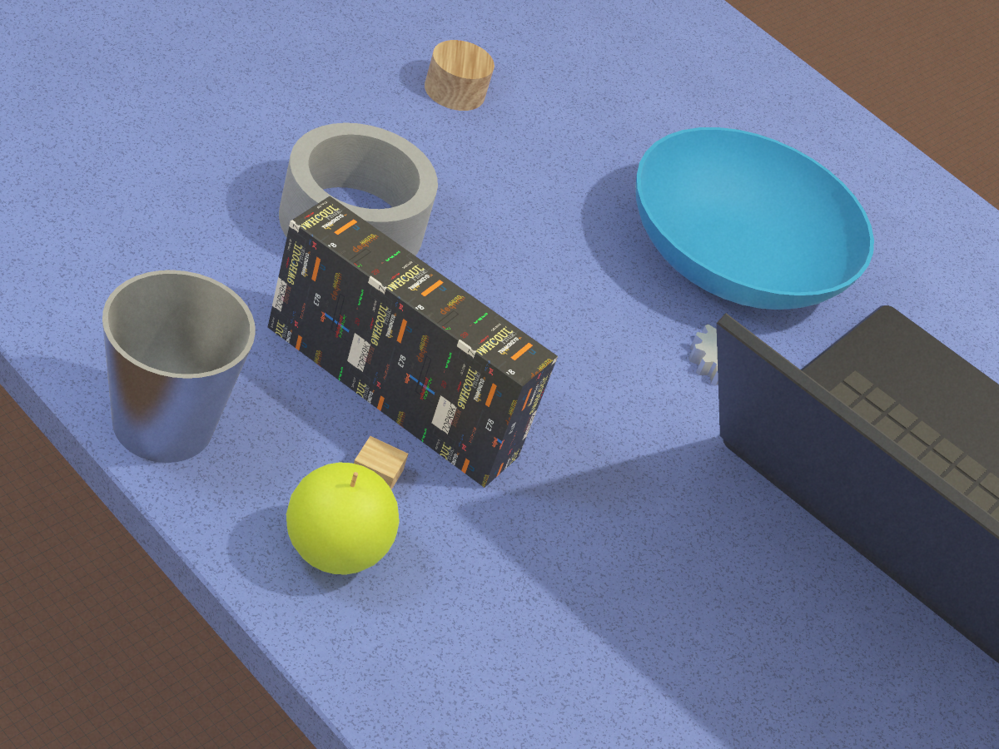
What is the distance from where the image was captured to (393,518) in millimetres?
946

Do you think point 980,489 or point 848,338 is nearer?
point 980,489

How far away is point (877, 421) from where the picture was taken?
115.1 centimetres

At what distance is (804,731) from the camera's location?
97.2 cm

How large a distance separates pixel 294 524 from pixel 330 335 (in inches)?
6.17

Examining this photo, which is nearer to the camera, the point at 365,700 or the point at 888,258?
the point at 365,700

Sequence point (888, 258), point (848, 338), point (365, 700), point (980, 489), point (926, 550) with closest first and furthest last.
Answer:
point (365, 700) → point (926, 550) → point (980, 489) → point (848, 338) → point (888, 258)

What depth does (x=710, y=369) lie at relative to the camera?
1.154 m

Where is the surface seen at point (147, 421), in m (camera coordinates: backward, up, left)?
(-0.958, -0.026, 0.198)

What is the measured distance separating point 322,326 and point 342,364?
0.089 ft

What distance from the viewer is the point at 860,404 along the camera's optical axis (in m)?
1.157

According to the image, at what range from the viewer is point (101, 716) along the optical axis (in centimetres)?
160.1

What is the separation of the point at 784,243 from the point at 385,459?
411mm

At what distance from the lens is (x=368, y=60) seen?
1311 millimetres

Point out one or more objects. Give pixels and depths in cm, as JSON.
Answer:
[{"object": "cylinder", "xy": [459, 75], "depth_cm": 127.4}, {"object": "bowl", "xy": [752, 218], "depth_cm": 128.5}]

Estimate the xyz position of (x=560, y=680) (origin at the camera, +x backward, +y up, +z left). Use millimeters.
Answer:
(-954, -171, -34)

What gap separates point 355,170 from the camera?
3.903ft

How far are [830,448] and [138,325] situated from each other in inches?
15.84
